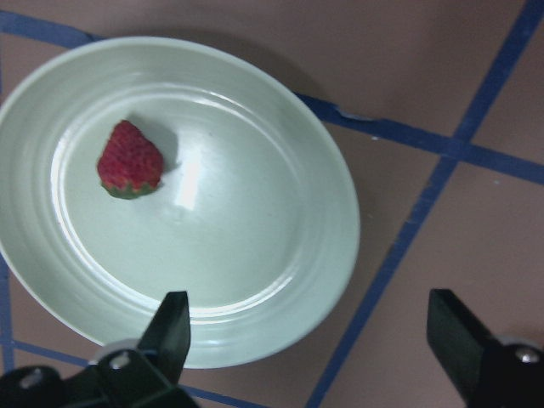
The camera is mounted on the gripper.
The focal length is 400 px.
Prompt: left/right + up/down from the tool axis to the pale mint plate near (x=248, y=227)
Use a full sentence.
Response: The sideways and vertical offset from the gripper's axis to the pale mint plate is 3.0 centimeters to the left and 1.1 centimeters up.

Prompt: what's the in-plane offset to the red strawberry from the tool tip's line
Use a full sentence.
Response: To line the gripper up with the red strawberry, it should move 8.5 centimeters to the left and 4.8 centimeters up.

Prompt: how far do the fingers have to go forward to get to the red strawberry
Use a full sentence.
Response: The approach-axis offset between the TCP and the red strawberry is 4.2 centimeters.

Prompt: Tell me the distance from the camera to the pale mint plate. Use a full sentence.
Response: The distance between the lens and the pale mint plate is 22.6 centimeters.

